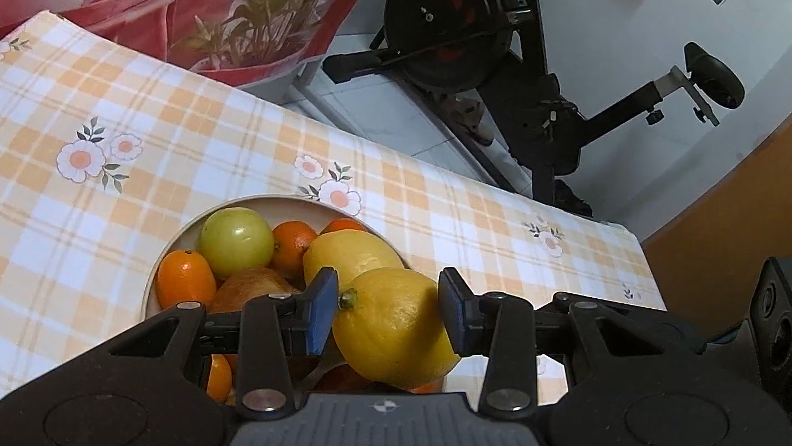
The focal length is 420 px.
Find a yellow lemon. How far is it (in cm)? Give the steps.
Pixel: (353, 253)
Endpoints: (303, 272), (384, 242)
Apparent size = sqrt((384 - 303)**2 + (272 - 242)**2) = 86 px
Actual size ~ 5.0 cm
Depth = focal length * actual size / apparent size = 420 * 5.0 / 86 = 24.4 cm
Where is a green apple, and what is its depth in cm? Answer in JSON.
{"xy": [236, 238], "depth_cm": 22.4}
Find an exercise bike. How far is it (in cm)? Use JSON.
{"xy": [452, 15], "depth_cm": 123.7}
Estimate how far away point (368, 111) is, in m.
1.321
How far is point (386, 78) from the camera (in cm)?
149.6
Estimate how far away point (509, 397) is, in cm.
6.1
